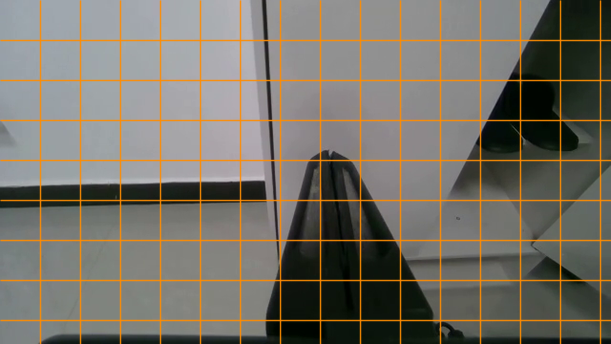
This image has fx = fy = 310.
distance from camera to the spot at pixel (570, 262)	54.2cm.
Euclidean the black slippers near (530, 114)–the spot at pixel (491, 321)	42.9cm.
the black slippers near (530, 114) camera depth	50.3cm.
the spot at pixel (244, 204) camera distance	82.3cm.
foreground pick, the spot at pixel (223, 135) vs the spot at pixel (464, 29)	The spot at pixel (464, 29).
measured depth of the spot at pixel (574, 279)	72.0cm.
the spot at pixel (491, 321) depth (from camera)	64.7cm.
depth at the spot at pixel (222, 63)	58.1cm.
